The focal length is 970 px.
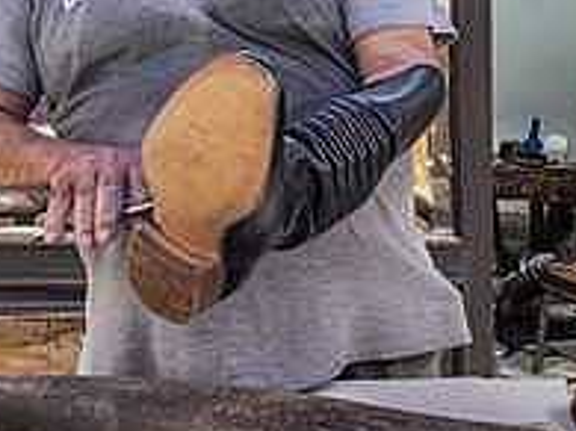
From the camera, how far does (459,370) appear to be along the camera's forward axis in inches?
62.3

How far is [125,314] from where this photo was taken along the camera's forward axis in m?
1.24

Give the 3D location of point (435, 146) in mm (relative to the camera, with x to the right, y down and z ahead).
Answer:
(285, -138, 1931)

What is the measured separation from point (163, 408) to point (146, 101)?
1.66 feet

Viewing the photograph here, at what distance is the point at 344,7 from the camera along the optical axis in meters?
1.28

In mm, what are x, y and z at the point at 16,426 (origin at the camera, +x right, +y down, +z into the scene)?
(-247, 191, 858)

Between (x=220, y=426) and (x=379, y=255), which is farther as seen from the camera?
(x=379, y=255)

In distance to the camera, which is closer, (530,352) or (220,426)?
(220,426)

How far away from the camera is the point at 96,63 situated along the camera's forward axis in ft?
4.08

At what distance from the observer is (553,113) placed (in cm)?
556

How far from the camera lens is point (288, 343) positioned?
124 centimetres

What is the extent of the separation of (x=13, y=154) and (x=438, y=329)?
0.62 meters

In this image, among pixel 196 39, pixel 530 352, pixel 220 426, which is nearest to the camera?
pixel 220 426

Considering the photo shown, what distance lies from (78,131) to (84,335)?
33 cm

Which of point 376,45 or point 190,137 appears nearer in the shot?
point 190,137

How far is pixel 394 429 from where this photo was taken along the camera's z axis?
0.75m

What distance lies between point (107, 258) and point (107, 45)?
277 mm

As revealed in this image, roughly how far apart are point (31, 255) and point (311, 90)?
90 cm

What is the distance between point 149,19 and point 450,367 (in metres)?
0.71

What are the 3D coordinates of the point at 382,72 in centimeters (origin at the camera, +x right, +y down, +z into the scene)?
(12, -18, 125)

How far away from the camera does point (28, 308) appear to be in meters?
1.92

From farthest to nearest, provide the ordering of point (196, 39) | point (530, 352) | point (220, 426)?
point (530, 352)
point (196, 39)
point (220, 426)

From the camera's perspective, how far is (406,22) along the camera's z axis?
1.27 metres
